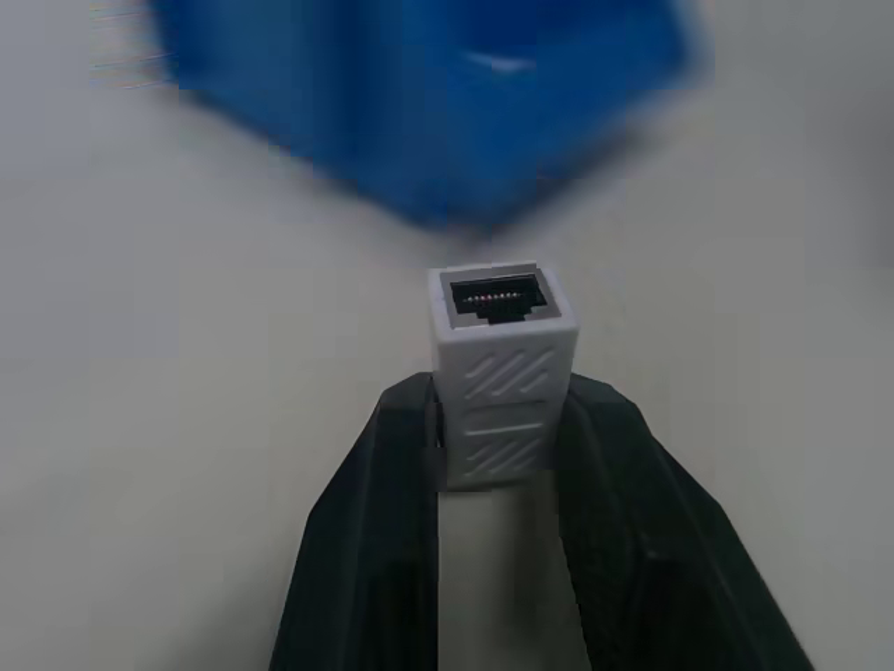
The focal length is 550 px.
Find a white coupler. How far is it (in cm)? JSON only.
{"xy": [502, 350], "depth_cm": 7.8}
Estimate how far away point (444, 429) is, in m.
0.086
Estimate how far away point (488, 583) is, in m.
0.088
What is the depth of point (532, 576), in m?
0.090
